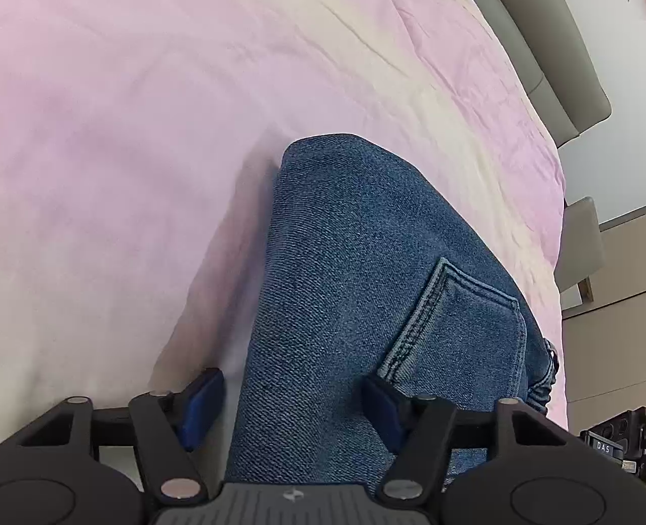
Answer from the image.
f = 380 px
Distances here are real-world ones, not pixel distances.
(1) Q: distance between pixel (511, 463) and pixel (73, 134)? Reply in plain English.
Solution: Around 17.1 centimeters.
(2) How far away from the viewer does pixel (553, 119) sit? Reply in plain English.
Solution: 97.4 centimeters or so.
(3) Estimate how far pixel (260, 419) lies from pixel (485, 423) in the physical scene. Reply in plain English.
Solution: Estimated: 7.1 centimeters.
(4) How do pixel (485, 423) and pixel (73, 134) compare, which is closer to the camera? Reply in plain English.
Solution: It looks like pixel (485, 423) is nearer.
